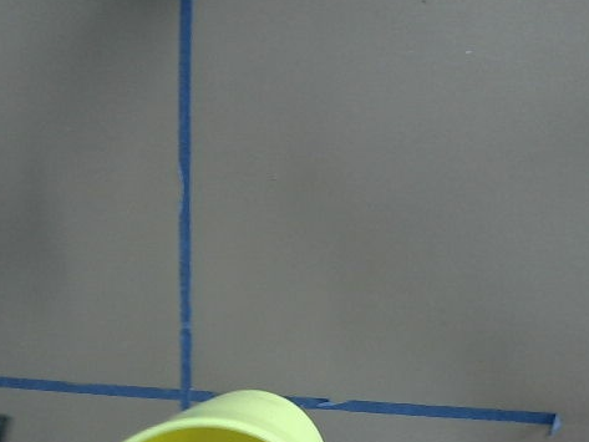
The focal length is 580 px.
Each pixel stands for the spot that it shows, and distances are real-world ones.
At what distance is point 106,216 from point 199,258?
88 mm

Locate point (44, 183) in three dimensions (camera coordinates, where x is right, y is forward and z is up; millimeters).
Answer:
(-215, 493, 32)

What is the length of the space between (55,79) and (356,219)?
0.278m

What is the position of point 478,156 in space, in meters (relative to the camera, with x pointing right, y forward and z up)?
(0.143, 0.451, 0.050)

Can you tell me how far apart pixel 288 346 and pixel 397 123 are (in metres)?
0.202

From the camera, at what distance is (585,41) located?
43.6cm

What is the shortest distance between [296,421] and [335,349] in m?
0.257

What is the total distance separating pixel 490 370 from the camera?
0.461 meters

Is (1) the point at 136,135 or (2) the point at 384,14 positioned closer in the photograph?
(2) the point at 384,14

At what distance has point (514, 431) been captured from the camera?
0.462 metres

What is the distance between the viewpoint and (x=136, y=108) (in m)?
0.479

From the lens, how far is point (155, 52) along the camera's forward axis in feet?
1.554

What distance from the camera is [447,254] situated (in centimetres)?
45.9

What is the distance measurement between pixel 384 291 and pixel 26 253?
0.310 m

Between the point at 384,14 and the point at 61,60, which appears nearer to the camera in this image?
the point at 384,14

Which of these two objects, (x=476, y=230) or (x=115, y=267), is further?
(x=115, y=267)

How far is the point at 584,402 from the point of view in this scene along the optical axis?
454 mm

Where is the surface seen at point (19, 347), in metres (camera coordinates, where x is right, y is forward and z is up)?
(-0.245, 0.507, -0.113)

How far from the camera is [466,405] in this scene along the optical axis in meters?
0.465

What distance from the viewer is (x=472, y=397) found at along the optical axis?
0.464m

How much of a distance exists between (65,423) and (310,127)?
33.9 cm
